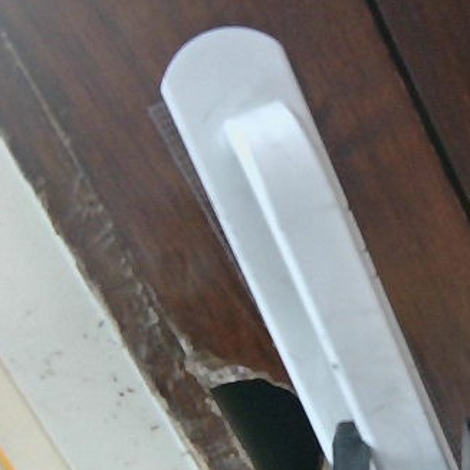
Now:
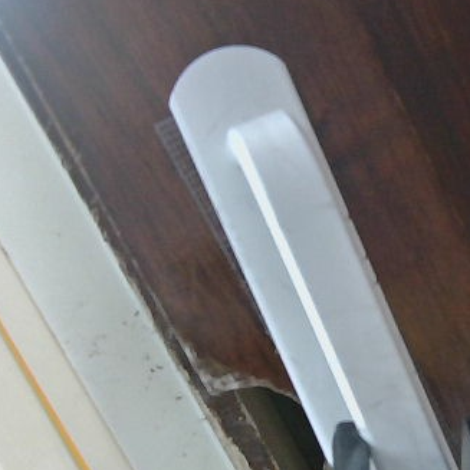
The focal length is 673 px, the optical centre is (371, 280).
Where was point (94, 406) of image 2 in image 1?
[49, 438]
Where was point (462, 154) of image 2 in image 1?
out of view
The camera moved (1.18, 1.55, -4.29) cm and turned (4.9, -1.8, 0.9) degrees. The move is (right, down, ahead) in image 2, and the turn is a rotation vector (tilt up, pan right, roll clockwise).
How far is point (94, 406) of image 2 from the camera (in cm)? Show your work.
In image 1: (49, 438)
Lens distortion: small
With the camera's turn undone = (49, 438) rotated by (-4.9, 1.8, -0.9) degrees = (70, 502)
Shift in y = 502 - 406 = 96 px
Pixels from centre = 502 - 280 = 222 px
Depth = (focal length * move down - pixels from centre * move ahead) / shift = (673 * 1.55 - 222 * (-4.29)) / 96 = (1043.15 - (-952.38)) / 96 = 1995.53 / 96 = 20.8 cm
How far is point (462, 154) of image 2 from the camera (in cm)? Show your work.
In image 1: out of view, so can't triangulate
Depth: about 22.3 cm
